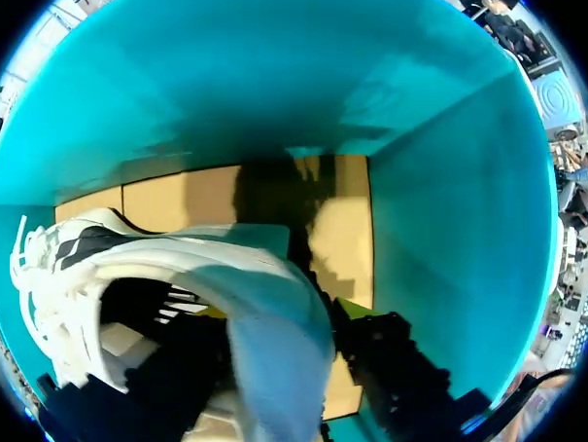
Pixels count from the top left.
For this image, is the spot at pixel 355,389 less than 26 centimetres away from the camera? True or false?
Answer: true
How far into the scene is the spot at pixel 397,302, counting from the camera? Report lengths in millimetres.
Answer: 121 millimetres
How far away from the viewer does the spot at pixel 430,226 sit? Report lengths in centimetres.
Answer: 8.9 centimetres
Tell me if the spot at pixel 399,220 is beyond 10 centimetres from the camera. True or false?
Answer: true
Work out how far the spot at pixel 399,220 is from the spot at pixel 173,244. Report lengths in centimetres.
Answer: 12.5 centimetres
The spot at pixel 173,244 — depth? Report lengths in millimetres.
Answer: 75 millimetres
